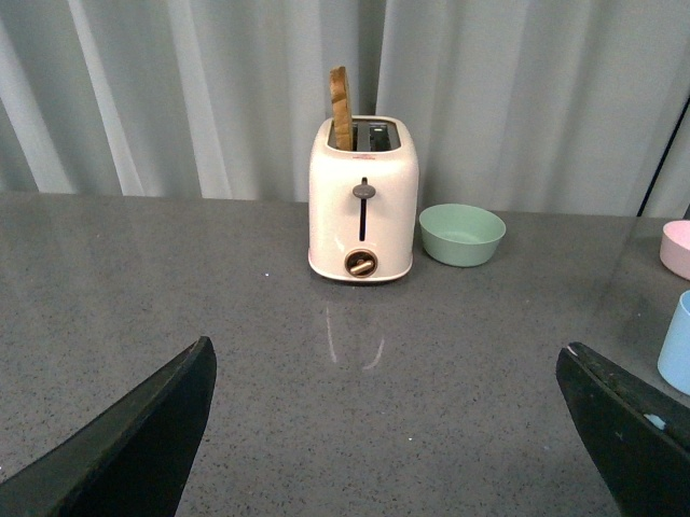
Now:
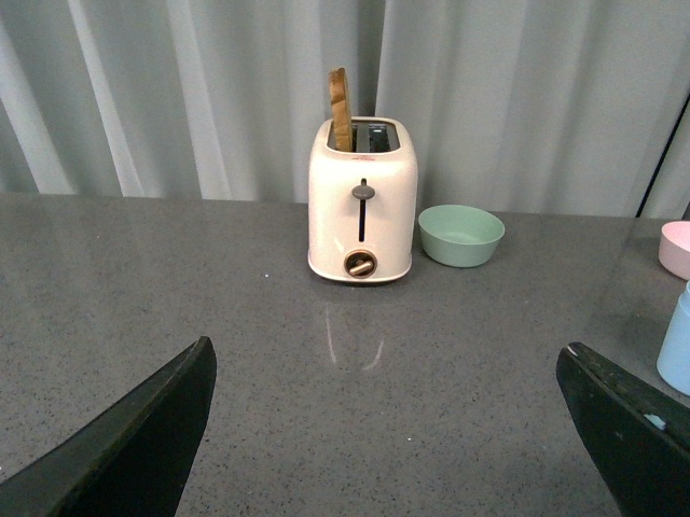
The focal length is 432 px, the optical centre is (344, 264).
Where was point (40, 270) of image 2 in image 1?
[40, 270]
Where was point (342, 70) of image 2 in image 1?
[342, 69]
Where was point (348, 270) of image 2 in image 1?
[349, 270]
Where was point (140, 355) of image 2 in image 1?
[140, 355]
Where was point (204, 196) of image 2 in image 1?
[204, 195]
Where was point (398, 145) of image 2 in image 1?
[399, 144]
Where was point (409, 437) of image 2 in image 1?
[409, 437]
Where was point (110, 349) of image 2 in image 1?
[110, 348]
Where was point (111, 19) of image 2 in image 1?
[111, 18]
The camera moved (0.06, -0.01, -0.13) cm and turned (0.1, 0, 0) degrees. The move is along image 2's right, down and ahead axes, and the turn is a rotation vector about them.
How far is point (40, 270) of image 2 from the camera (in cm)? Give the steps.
In image 1: (40, 270)
Lens distortion: small
Corrected for the turn = (40, 270) rotated by (-0.1, 0, 0) degrees = (40, 271)
Parallax in y = 271 − 270 = 1 px, too small to triangulate
Estimated depth ≈ 57.9 cm
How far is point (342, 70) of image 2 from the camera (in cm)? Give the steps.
In image 1: (342, 69)
Lens distortion: small
Corrected for the turn = (342, 69) rotated by (-0.1, 0, 0) degrees = (342, 70)
Parallax in x = 342 − 342 = 0 px, too small to triangulate
Estimated depth ≈ 52.6 cm
